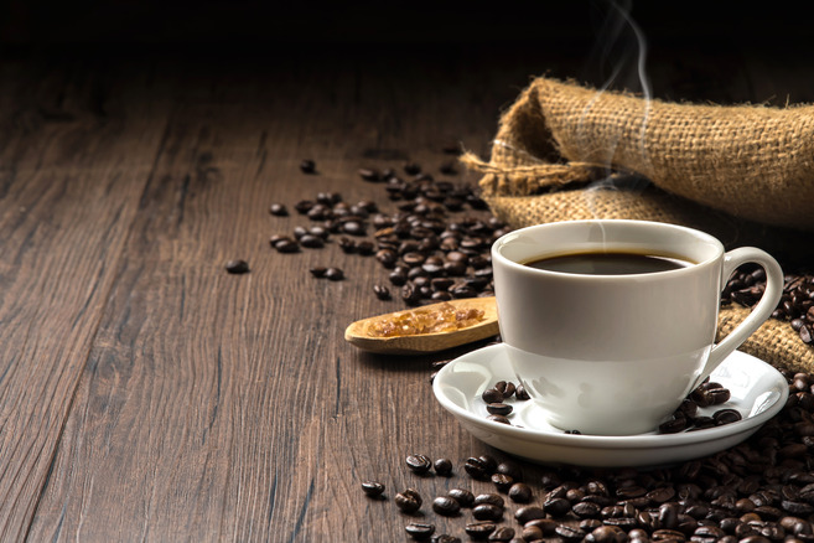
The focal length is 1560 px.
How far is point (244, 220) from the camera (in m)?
1.01
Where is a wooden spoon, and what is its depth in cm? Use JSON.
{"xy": [428, 339], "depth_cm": 77.2}
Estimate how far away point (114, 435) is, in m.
0.70
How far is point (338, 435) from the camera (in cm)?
69.7
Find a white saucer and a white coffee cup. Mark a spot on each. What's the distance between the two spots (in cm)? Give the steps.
White saucer: at (603, 450), depth ≈ 62.7 cm
White coffee cup: at (618, 321), depth ≈ 62.8 cm
Offset in the image plane ≈ 5.2 cm
Depth offset = 62.8 - 62.7 = 0.1 cm
Total distance = √(offset in the image plane² + depth offset²) = √(5.2² + 0.1²) = 5.2 cm
